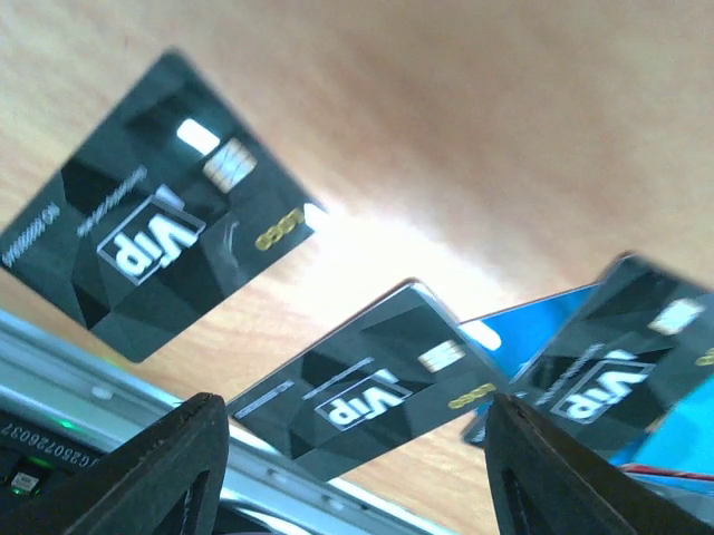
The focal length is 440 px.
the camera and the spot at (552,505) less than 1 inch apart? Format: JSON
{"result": false}
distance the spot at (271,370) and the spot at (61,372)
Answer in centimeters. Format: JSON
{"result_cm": 9.1}
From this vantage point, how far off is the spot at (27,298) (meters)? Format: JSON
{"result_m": 0.131}
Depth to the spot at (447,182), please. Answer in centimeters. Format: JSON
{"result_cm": 10.8}
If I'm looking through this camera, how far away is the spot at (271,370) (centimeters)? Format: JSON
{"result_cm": 14.3}
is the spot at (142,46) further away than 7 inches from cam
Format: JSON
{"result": false}
